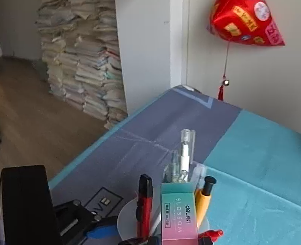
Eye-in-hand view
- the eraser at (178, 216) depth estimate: 12.1 centimeters
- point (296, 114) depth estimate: 56.4 centimeters
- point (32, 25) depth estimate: 214.8 centimeters
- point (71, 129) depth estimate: 131.9 centimeters
